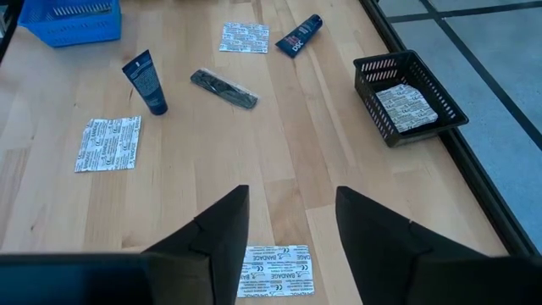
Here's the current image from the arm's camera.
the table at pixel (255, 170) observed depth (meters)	0.396
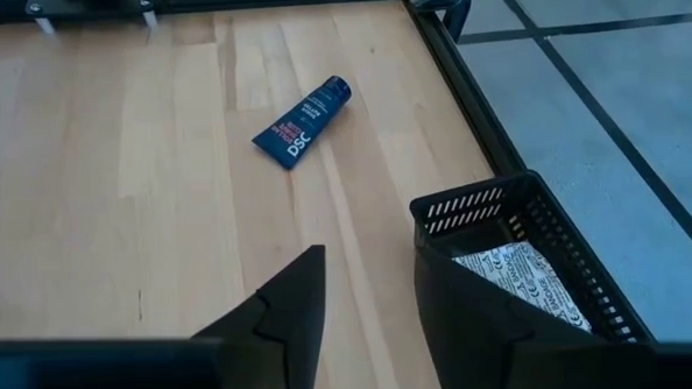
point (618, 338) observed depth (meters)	0.253
